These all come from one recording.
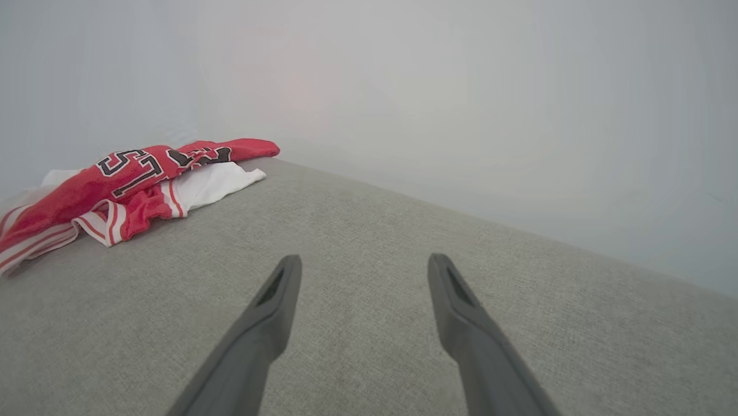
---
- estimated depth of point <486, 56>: 39.3 centimetres
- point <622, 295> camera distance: 25.5 centimetres
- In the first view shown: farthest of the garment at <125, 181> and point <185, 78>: Point <185, 78>
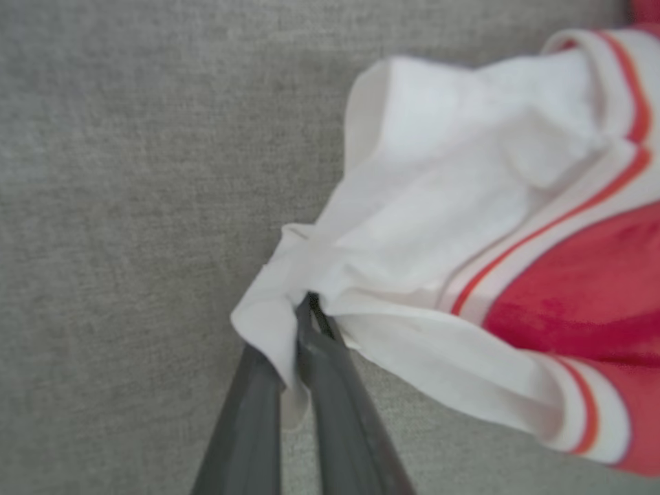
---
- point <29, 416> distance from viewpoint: 7.1 centimetres
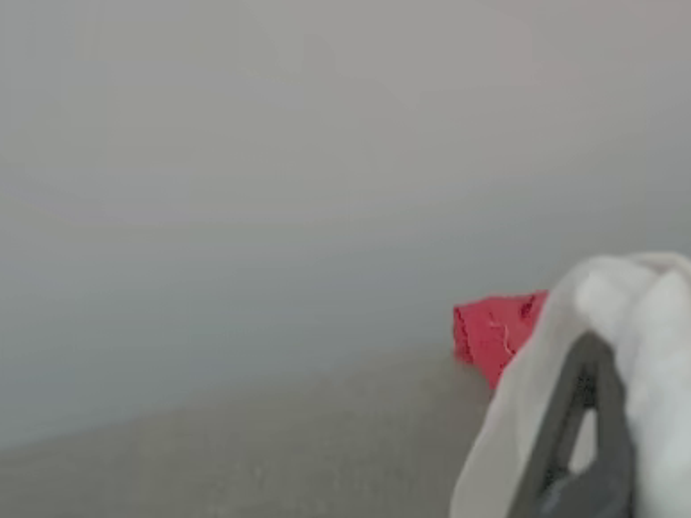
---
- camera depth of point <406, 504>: 31.9 centimetres
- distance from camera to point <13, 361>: 49.4 centimetres
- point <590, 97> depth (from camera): 35.9 centimetres
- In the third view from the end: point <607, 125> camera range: 36.2 centimetres
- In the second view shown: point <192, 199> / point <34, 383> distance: 5.7 centimetres
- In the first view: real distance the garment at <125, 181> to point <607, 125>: 56.0 centimetres
